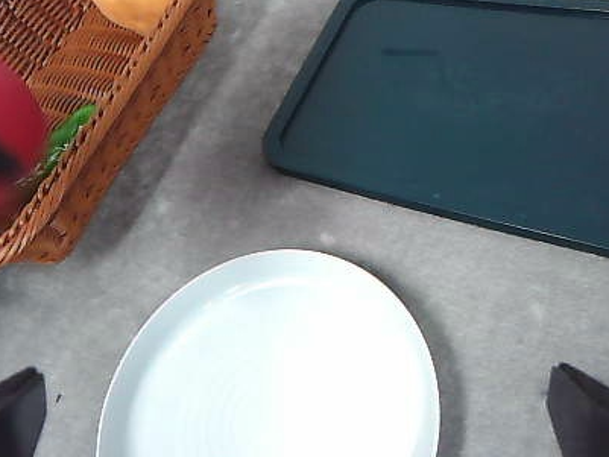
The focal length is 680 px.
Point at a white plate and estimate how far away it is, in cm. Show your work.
Location: (269, 427)
Endpoints: (100, 420), (438, 420)
Apparent span = 438 − 100 = 338 px
Physical span ≈ 18.1 cm
Distance from the camera = focal length × physical span ÷ apparent span = 680 × 18.1 ÷ 338 = 36.4 cm
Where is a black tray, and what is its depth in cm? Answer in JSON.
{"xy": [582, 123], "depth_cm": 38.0}
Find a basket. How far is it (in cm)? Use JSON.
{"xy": [38, 22], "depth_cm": 56.3}
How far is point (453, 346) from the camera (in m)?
0.347
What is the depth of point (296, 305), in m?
0.383
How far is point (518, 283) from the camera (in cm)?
35.2
